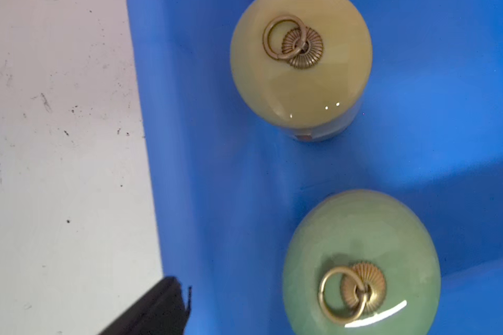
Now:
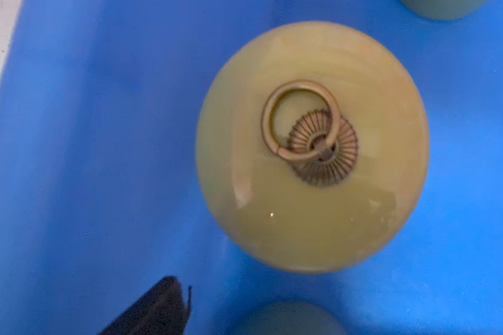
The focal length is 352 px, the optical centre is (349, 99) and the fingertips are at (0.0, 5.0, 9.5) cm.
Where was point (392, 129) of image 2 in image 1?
[339, 25]
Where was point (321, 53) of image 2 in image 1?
out of view
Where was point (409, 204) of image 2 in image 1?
[363, 68]
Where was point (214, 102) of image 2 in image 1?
[234, 51]
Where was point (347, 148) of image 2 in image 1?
[315, 41]
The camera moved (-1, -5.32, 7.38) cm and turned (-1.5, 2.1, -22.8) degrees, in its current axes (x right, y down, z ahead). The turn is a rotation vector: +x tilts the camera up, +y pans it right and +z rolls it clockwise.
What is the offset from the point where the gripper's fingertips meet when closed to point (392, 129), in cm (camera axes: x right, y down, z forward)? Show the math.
In image 1: (339, 25)
Lens distortion: small
With the camera's turn undone = (339, 25) rotated by (1.5, -2.1, 22.8) degrees = (358, 15)
Shift in y = 15 - 129 = -114 px
Pixels from centre = 15 - 99 = -84 px
Depth = (focal length × move down - pixels from centre × move ahead) / shift = (352 × (-5.32) - (-84) × 7.38) / (-114) = (-1872.64 - (-619.92)) / (-114) = -1252.72 / (-114) = 11.0 cm
Right of the camera = (x - centre x) × depth / focal length = (392 - 349) × 11.0 / 352 = 1.3 cm
Down from the camera = (y - centre y) × depth / focal length = (129 - 99) × 11.0 / 352 = 0.9 cm
From the fingertips = (right, down, depth) - fingertips = (1.3, 0.9, 11.0) - (0.0, 5.0, 9.5) = (1.3, -4.1, 1.5) cm
Is that point where the fingertips would close? no
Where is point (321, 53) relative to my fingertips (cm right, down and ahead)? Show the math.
In image 1: out of view, so can't triangulate
Estimated depth ≈ 11.6 cm
Right of the camera = (x - centre x) × depth / focal length = (321 - 349) × 11.6 / 352 = -0.9 cm
Down from the camera = (y - centre y) × depth / focal length = (53 - 99) × 11.6 / 352 = -1.5 cm
From the fingertips = (right, down, depth) - fingertips = (-0.9, -1.5, 11.6) - (0.0, 5.0, 9.5) = (-0.9, -6.5, 2.1) cm
Is that point where the fingertips would close? no
